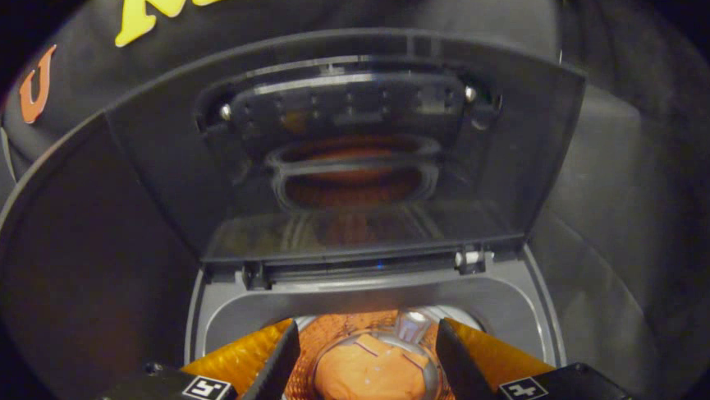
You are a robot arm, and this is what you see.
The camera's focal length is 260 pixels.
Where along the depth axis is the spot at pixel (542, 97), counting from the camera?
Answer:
About 5.5 inches.
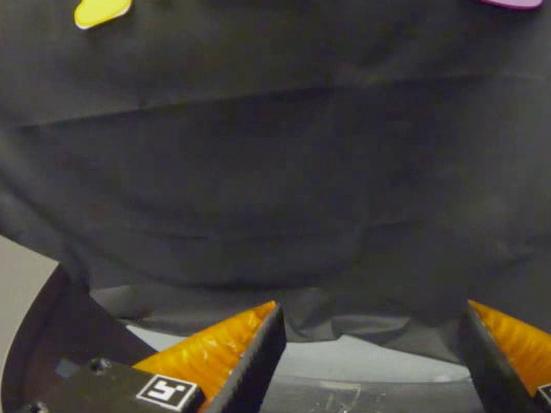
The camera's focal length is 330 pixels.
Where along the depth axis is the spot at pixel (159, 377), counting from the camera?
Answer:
About 3.4 inches.
